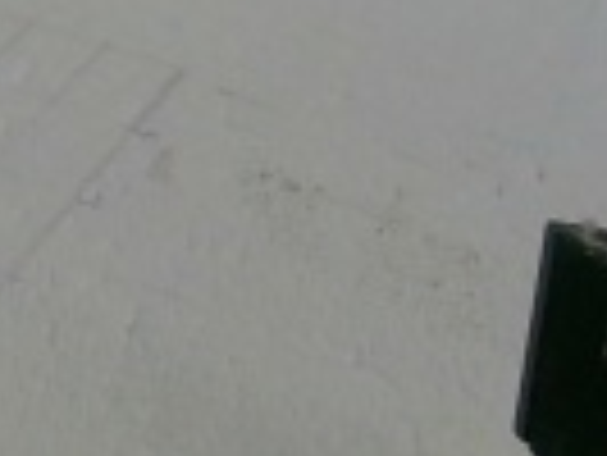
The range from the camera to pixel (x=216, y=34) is 0.234 m.
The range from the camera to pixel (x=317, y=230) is 0.192 m.
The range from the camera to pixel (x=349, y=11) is 0.248 m.
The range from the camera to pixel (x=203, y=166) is 0.200 m.
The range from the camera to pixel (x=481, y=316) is 0.183 m.
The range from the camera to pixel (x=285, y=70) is 0.228 m.
